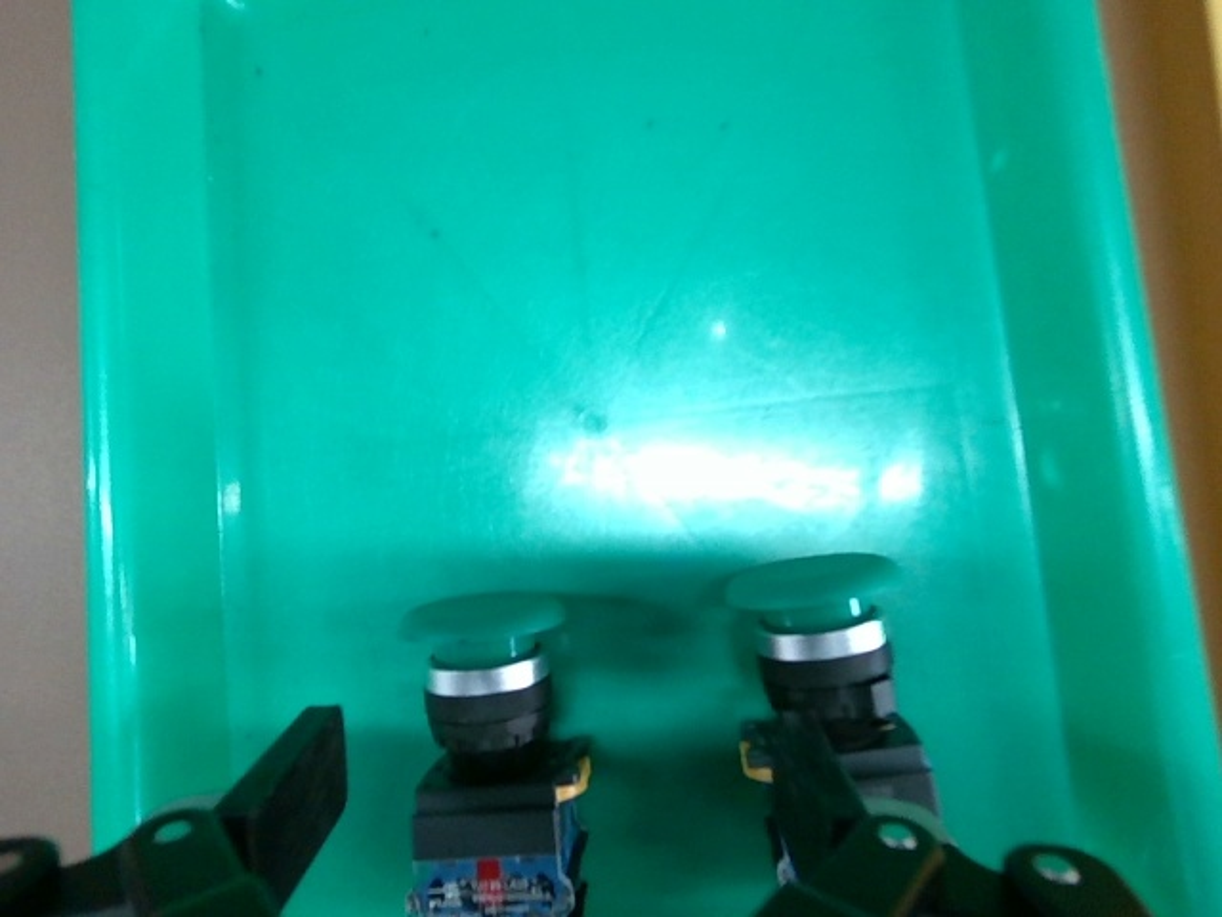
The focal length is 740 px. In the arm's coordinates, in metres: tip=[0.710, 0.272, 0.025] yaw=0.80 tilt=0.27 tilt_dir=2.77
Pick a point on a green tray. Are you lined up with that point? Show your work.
Green tray: at (634, 300)
Where the gripper would land: (583, 708)
Gap right in the picture ≈ 0.016 m
Gap up in the picture ≈ 0.105 m
Picture right, in the arm's axes = (cos(yaw), sin(yaw)) = (cos(0.80), sin(0.80)) = (0.697, 0.717)
Picture up, in the arm's axes = (-sin(yaw), cos(yaw)) = (-0.717, 0.697)
Move = gap right × picture right + gap up × picture up = 0.016 × (0.697, 0.717) + 0.105 × (-0.717, 0.697) = (-0.064, 0.085) m
New position = tip + move = (0.710, 0.272) + (-0.064, 0.085) = (0.646, 0.357) m
Length of the move = √((-0.064)² + 0.085²) = 0.106 m
Lined up (within 0.02 m)? 0.106 ≥ 0.02, so no
